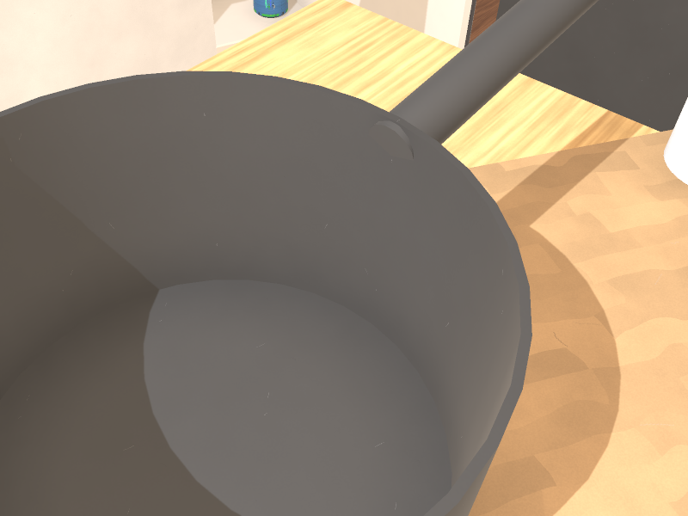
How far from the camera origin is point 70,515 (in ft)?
0.861

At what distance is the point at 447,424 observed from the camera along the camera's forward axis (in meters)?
0.287

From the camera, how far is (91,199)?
289 mm

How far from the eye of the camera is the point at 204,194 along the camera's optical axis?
12.08 inches

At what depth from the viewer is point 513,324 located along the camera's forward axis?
198 mm

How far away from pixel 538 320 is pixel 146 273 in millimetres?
185

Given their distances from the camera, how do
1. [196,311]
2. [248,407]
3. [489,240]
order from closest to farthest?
[489,240] → [248,407] → [196,311]

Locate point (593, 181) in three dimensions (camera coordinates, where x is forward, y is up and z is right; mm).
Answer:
(411, 44, 144)

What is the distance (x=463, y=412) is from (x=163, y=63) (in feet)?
1.697

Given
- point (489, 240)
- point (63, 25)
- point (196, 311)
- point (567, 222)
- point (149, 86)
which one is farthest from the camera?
point (63, 25)

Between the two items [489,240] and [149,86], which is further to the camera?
[149,86]

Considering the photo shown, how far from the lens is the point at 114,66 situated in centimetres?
62.5

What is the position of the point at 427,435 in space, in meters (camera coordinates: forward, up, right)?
(0.290, -0.072, 0.034)

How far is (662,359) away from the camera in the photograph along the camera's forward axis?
1.067 ft

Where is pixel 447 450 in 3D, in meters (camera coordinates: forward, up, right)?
(0.286, -0.077, 0.041)

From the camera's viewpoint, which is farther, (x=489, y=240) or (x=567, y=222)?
(x=567, y=222)

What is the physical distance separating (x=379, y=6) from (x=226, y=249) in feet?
3.618

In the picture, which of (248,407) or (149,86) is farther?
(248,407)

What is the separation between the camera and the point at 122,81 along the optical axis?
0.860ft

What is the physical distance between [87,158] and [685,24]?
66.1 cm

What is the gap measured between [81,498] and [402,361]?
140 mm

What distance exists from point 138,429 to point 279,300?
0.285ft

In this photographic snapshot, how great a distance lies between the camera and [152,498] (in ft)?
0.879
